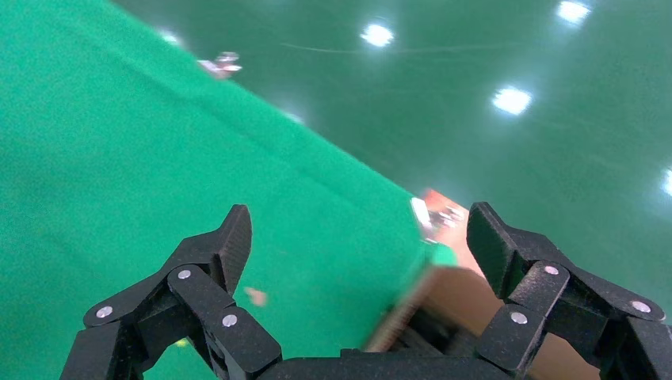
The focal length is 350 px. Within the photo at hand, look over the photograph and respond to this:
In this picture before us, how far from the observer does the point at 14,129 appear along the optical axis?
0.639m

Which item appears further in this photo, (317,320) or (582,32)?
(582,32)

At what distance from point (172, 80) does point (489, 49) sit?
634mm

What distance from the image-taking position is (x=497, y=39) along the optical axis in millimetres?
699

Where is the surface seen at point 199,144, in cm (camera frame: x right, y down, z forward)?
(-24.9, -8.9, 61.8)

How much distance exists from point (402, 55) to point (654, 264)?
542mm

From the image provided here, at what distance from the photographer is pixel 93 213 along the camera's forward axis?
57.0cm

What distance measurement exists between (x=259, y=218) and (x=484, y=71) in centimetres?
51.0

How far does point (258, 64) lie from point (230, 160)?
0.215 m

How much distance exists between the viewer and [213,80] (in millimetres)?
674

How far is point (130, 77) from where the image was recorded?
68.3 centimetres

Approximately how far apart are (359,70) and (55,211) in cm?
58.9

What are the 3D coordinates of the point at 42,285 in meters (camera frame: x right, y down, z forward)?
(-0.455, 0.141, 0.526)

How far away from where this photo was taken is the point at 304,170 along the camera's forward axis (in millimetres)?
596

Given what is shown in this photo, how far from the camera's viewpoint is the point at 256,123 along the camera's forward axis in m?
0.634

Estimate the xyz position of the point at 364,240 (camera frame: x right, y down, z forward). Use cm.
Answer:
(4.2, 7.4, 54.8)

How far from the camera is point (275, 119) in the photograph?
2.087 feet

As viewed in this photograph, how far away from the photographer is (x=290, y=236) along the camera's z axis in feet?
1.817

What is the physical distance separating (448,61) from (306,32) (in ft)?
0.967
